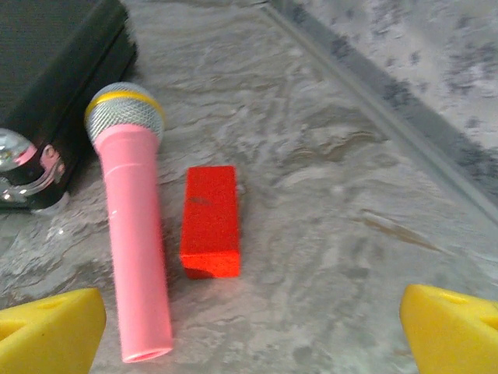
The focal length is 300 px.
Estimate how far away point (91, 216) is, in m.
0.20
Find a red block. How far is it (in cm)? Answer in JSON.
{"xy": [210, 247], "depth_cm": 15.3}
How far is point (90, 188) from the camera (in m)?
0.21
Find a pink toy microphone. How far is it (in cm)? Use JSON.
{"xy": [123, 117], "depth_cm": 19.0}
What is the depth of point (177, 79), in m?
0.30
